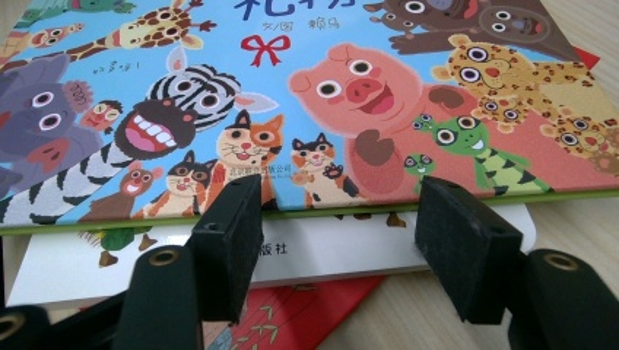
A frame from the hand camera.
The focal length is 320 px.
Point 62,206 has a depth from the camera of 0.097 metres.
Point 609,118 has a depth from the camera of 0.103 metres.
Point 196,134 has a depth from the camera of 0.109 metres.
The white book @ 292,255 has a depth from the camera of 0.095 metres.
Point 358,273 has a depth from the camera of 0.093 metres.
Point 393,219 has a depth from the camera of 0.098 metres.
